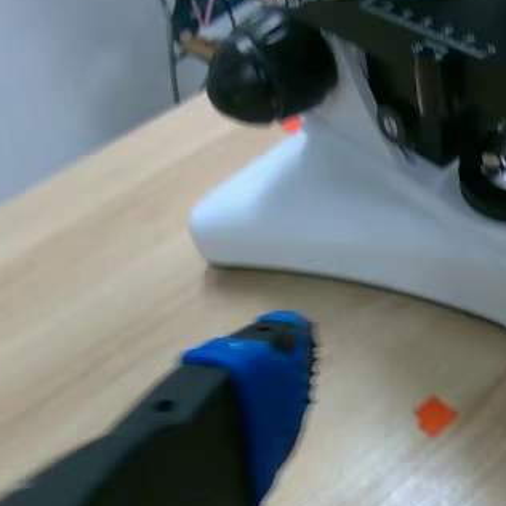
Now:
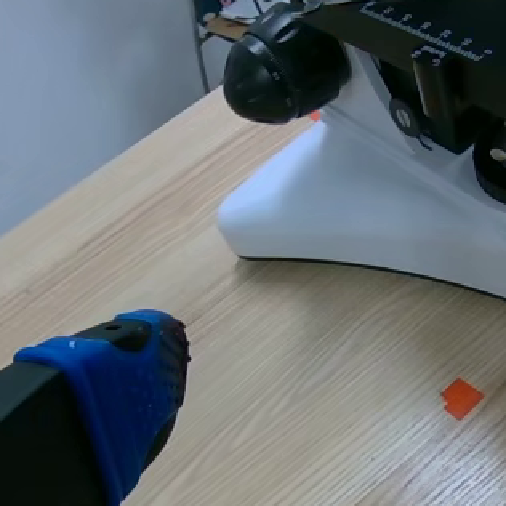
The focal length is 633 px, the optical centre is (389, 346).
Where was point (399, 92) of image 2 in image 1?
[388, 99]
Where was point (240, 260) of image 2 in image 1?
[209, 268]
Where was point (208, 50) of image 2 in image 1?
[183, 70]
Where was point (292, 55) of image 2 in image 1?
[279, 56]
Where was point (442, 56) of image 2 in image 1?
[444, 53]
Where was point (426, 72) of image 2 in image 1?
[426, 69]
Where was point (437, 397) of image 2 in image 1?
[411, 415]
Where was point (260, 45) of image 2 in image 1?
[248, 43]
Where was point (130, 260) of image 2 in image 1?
[92, 262]
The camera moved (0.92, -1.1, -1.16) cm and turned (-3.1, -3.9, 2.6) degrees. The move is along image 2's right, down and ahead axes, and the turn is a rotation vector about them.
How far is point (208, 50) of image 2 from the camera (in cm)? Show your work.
Match in image 1: (183, 70)
Lens distortion: small
Corrected for the turn = (183, 70) rotated by (3.1, 3.9, -2.6) degrees = (212, 43)
Parallax in y = 43 − 50 = -7 px, too small to triangulate
Depth ≈ 132.1 cm
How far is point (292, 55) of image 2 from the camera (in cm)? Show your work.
Match in image 1: (279, 56)
Lens distortion: small
Corrected for the turn = (279, 56) rotated by (3.1, 3.9, -2.6) degrees = (307, 21)
Parallax in y = 21 − 55 = -34 px
Pixels from centre = 21 − 346 = -325 px
Depth = (focal length × move down − pixels from centre × move ahead) ÷ parallax = (633 × (-1.1) − (-325) × (-1.16)) ÷ (-34) = (-696.3 − 377) ÷ (-34) = -1073.3 ÷ (-34) = 31.6 cm
